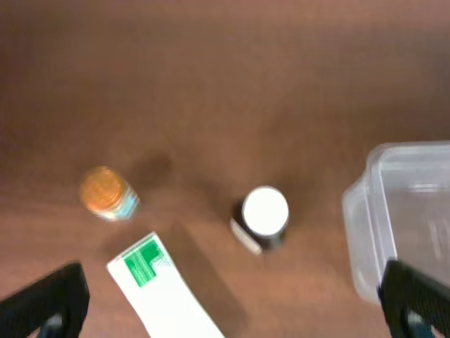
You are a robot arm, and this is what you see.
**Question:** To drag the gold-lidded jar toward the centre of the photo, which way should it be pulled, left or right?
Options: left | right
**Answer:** right

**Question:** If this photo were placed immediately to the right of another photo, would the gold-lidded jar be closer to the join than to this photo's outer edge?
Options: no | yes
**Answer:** yes

